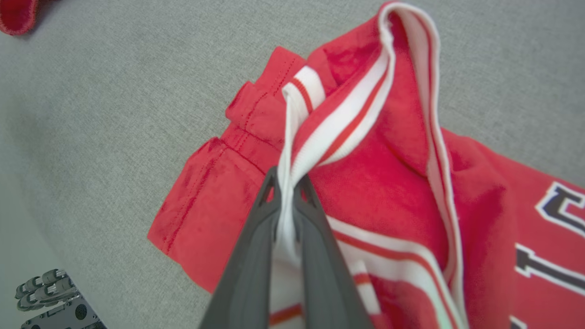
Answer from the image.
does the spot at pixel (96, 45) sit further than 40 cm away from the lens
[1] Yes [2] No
2
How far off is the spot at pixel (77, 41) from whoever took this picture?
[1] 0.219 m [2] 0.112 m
1
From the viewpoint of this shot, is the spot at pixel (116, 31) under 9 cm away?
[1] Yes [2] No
2
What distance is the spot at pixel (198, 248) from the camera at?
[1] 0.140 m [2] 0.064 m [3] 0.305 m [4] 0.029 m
1
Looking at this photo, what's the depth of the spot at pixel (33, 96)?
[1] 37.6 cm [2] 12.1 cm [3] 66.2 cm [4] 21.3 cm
4
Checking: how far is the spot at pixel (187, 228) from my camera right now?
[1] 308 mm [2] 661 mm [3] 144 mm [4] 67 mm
3
